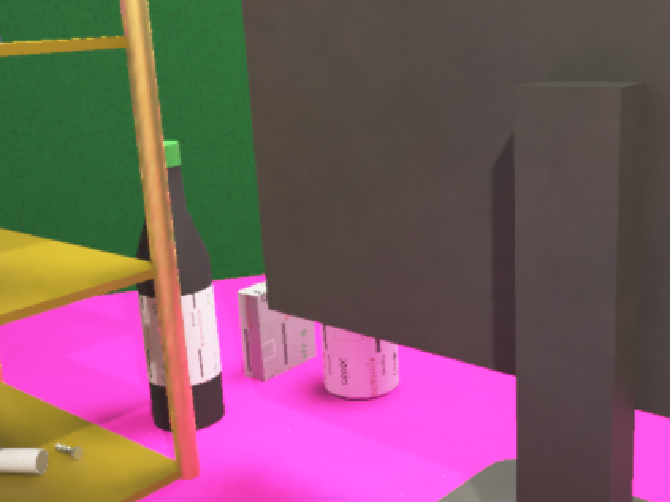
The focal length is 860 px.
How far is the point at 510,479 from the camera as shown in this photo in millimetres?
582

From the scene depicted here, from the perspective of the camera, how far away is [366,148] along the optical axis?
1.732ft

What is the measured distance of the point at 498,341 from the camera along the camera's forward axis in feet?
1.611

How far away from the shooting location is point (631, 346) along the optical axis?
0.423 metres

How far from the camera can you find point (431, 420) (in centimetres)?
69.6

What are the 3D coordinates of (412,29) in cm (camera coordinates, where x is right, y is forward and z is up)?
(4.4, 48.3, 12.4)

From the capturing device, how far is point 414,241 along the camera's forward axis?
51.8cm

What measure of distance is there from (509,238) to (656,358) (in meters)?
0.099

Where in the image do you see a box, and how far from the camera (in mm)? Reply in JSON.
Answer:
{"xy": [271, 336], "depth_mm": 791}

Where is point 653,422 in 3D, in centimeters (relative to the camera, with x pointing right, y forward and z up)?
(24.8, 66.9, -13.3)

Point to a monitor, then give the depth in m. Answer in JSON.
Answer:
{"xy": [658, 174], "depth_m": 0.403}

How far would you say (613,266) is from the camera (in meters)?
0.401

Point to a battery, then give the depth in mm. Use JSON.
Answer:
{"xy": [5, 460], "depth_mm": 632}

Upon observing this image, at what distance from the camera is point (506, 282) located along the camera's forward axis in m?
0.478
